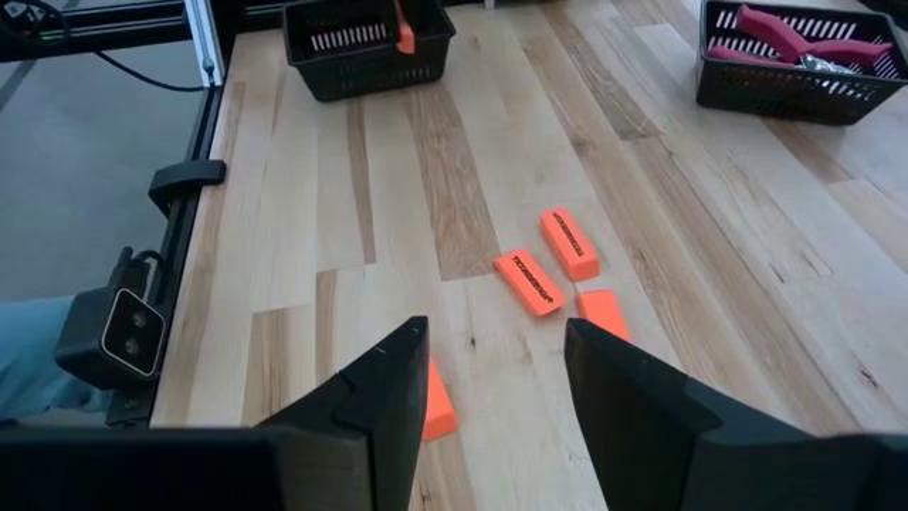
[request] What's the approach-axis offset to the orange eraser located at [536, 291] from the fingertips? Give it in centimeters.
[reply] 17.9 centimeters
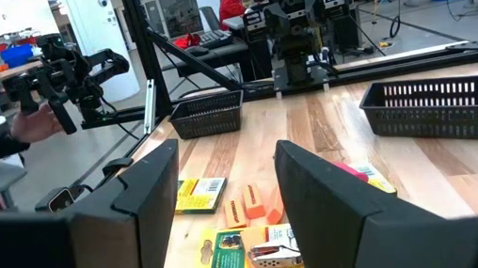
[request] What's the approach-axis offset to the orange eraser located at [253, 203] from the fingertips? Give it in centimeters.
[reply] 22.4 centimeters
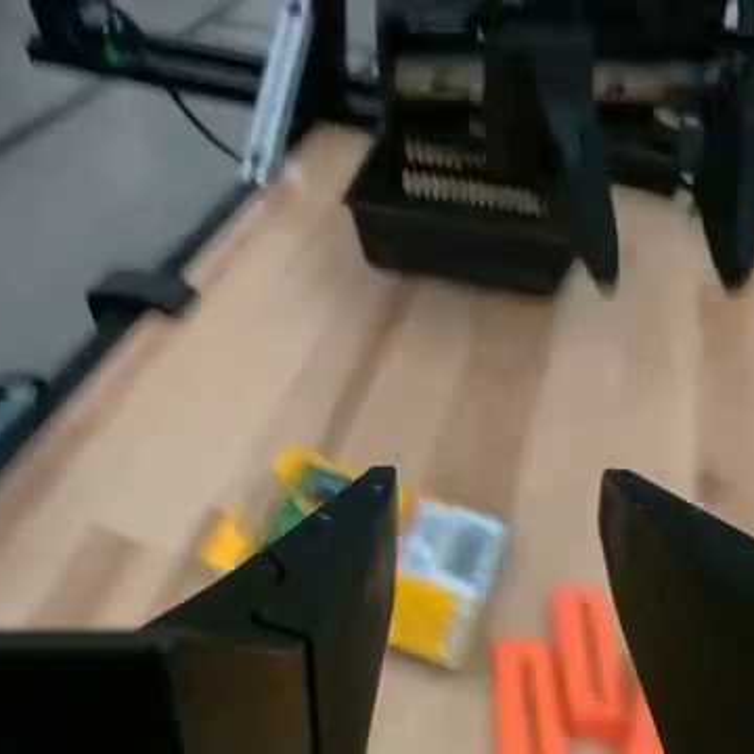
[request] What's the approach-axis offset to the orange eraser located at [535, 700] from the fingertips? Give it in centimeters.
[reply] 10.3 centimeters
